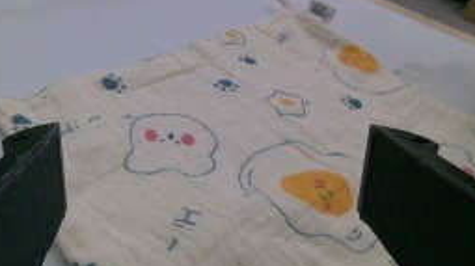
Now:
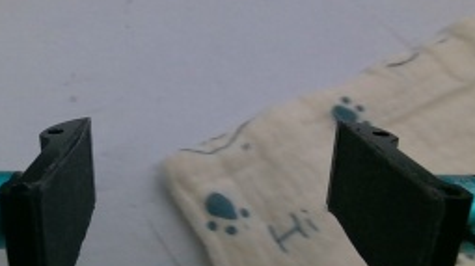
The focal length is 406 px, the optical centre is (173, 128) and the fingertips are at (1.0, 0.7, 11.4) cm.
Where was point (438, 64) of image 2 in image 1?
[174, 59]
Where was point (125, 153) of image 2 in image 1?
out of view
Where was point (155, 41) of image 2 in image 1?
out of view
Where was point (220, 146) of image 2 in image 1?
[28, 97]
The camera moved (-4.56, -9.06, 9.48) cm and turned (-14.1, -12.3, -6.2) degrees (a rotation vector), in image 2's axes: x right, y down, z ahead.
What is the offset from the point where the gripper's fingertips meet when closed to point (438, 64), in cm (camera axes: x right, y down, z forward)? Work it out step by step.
Match in image 1: (174, 59)
Lens distortion: small
Corrected for the turn = (174, 59) rotated by (14.1, 12.3, 6.2) degrees = (281, -49)
Disparity in x = 281 - 438 = -157 px
Pixels from centre = 281 - 173 = 108 px
Depth = (focal length × move right - pixels from centre × move ahead) / disparity = (406 × (-4.56) - 108 × 9.48) / (-157) = (-1851.36 - 1023.84) / (-157) = -2875.2 / (-157) = 18.3 cm
Right of the camera ≈ 12.1 cm
Down from the camera ≈ -2.9 cm
Offset = (right, down, depth) - fingertips = (12.1, -2.9, 18.3) - (1.0, 0.7, 11.4) = (11.1, -3.6, 6.9) cm
Between the fingers? no
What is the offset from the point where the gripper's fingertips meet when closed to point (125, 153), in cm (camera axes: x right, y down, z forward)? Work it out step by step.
Match in image 1: out of view, so can't triangulate
Depth ≈ 14.4 cm
Right of the camera = (x - centre x) × depth / focal length = (125 - 173) × 14.4 / 406 = -1.7 cm
Down from the camera = (y - centre y) × depth / focal length = (153 - 128) × 14.4 / 406 = 0.9 cm
Offset = (right, down, depth) - fingertips = (-1.7, 0.9, 14.4) - (1.0, 0.7, 11.4) = (-2.7, 0.2, 3.0) cm
Between the fingers? no
